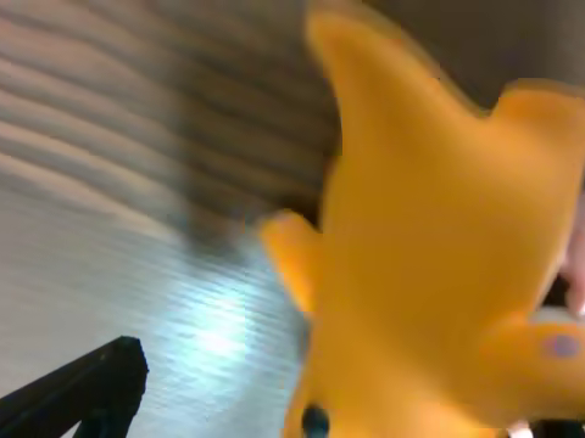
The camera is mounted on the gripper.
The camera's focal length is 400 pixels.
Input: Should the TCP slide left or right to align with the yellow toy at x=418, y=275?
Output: Right
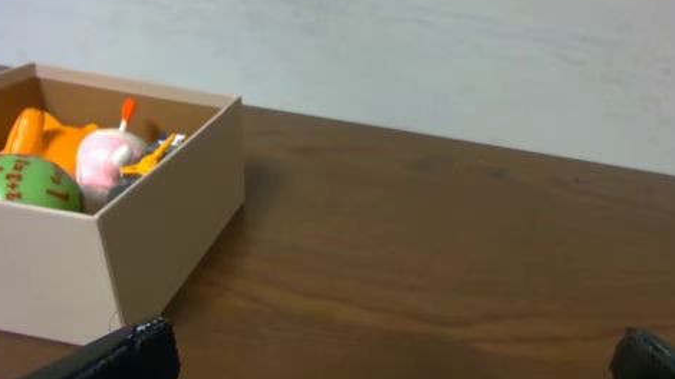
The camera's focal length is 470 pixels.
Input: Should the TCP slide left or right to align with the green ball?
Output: Left
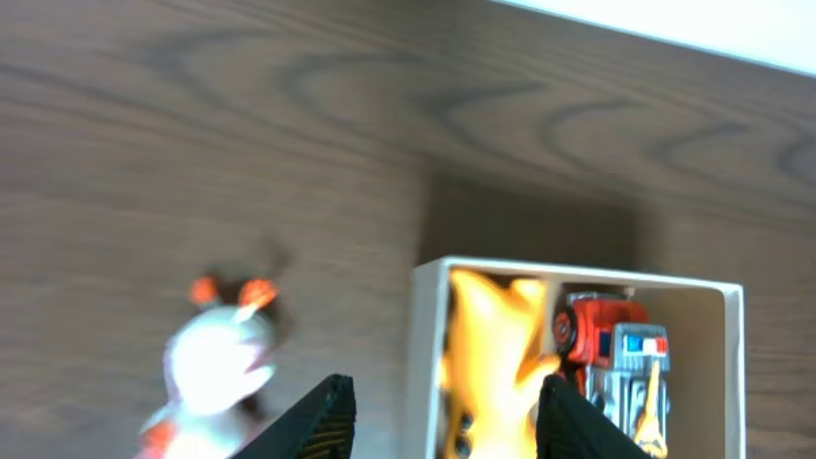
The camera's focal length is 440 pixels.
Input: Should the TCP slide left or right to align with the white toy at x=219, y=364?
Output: Left
